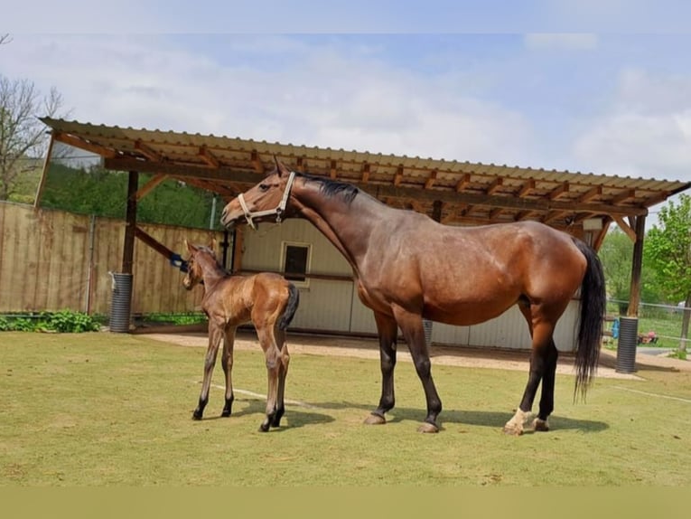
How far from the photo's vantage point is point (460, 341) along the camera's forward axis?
49.3ft

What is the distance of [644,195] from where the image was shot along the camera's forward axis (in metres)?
11.7

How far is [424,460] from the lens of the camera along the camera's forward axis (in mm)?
4278

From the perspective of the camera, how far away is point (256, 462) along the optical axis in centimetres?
401

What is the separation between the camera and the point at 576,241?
567 centimetres

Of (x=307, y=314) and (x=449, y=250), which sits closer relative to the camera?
(x=449, y=250)

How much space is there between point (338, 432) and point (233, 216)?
222 centimetres

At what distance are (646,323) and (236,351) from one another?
26.4m

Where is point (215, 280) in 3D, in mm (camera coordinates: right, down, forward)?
(-1282, 209, 5729)

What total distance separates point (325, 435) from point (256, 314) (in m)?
1.21

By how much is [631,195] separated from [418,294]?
8259 mm

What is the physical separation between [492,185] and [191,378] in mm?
7311

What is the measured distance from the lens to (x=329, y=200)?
221 inches

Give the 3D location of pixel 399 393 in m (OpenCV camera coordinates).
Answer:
(0.71, 1.75, 7.58)

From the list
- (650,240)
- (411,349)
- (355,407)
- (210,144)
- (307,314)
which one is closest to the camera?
(411,349)

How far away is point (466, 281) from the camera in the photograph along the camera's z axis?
536 cm

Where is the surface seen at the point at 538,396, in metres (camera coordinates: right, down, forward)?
(2.59, 1.83, 7.80)

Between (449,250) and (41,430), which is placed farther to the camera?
(449,250)

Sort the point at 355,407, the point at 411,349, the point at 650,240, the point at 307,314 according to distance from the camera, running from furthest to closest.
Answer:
1. the point at 650,240
2. the point at 307,314
3. the point at 355,407
4. the point at 411,349

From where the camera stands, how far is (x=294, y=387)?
753 cm

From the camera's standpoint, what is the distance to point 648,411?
7.28 metres

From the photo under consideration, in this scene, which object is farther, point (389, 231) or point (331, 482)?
point (389, 231)

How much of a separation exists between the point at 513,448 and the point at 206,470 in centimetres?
253
